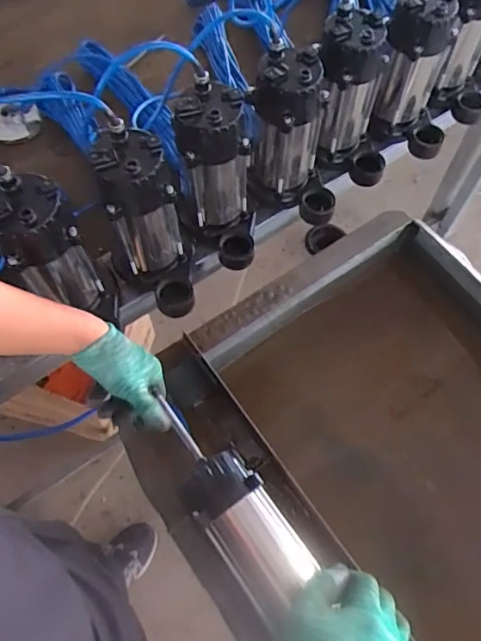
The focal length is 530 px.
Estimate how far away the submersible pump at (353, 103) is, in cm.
83.2
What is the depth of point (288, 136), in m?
0.74
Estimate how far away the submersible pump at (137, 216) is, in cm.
70.9
